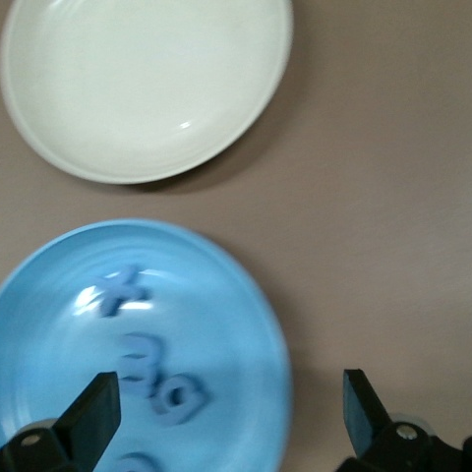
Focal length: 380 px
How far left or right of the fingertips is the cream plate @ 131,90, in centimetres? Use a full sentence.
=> The sideways correction needed to align the end effector with the cream plate @ 131,90 is 7.8 centimetres to the left.
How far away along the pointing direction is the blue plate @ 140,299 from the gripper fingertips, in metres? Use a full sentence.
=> In the pointing direction, the distance still to close between the jaws and the blue plate @ 140,299 is 0.078 metres.
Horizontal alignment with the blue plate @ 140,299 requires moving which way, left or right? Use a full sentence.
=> Relative to my fingers, the blue plate @ 140,299 is on my left.
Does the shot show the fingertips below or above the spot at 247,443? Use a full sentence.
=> The fingertips appear above the spot at 247,443 in the shot.
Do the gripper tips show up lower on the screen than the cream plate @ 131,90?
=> Yes.
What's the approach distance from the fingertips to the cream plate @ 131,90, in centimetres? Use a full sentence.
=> Projected onto the approach axis, the distance from the fingertips to the cream plate @ 131,90 comes to 12.5 centimetres.
